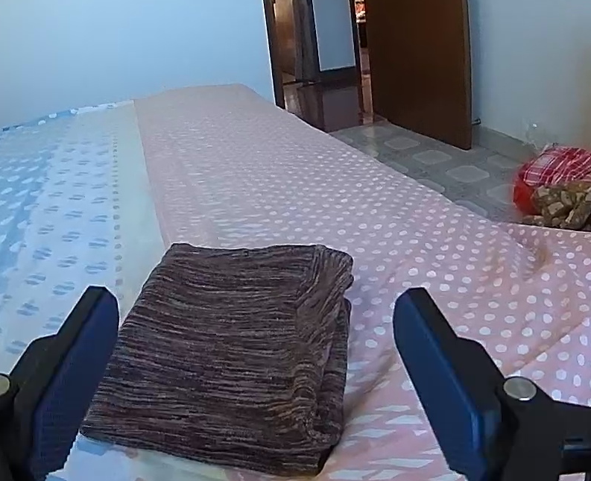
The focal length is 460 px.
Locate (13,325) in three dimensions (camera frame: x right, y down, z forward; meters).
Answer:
(-0.318, 0.109, 0.450)

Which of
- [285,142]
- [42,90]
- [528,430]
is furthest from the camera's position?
[42,90]

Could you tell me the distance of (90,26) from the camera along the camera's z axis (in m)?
2.07

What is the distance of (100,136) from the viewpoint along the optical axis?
1.13 meters

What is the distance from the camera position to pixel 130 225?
660 mm

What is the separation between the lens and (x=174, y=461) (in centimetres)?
31.4

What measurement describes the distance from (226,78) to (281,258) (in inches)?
88.08

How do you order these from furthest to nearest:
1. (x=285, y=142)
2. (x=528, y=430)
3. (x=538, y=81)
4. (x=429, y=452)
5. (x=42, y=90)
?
(x=42, y=90) → (x=538, y=81) → (x=285, y=142) → (x=429, y=452) → (x=528, y=430)

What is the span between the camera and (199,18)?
2.28 meters

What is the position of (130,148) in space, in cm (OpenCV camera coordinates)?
(-38.0, -20.7, 99.6)

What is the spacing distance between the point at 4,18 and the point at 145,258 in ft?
7.21

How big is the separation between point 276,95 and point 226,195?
2.10 metres

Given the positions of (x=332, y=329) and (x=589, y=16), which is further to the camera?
(x=589, y=16)

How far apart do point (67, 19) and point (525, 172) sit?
2.37 metres

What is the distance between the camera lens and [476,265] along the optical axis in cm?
47.4

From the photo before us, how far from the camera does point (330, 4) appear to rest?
4.04 m

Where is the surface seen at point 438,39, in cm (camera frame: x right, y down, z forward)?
(82.6, -109.3, 230.0)

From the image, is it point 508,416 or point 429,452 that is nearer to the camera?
point 508,416

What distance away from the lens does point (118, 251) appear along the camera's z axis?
596 millimetres

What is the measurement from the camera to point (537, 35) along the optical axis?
69.44 inches

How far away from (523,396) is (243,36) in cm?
263.3

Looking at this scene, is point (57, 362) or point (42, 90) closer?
point (57, 362)

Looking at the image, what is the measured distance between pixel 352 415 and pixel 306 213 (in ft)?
1.16
